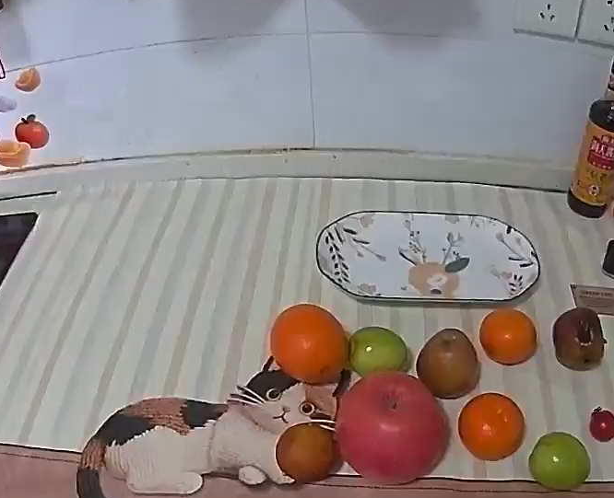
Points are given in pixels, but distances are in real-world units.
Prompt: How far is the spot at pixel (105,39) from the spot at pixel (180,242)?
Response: 32 cm.

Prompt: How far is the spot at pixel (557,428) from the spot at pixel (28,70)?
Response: 85 cm.

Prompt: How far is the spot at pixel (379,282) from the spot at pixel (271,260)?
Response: 14 cm.

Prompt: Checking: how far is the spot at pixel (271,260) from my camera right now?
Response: 73 cm.

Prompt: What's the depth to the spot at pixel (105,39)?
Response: 73 cm.

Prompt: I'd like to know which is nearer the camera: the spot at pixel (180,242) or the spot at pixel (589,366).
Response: The spot at pixel (589,366).

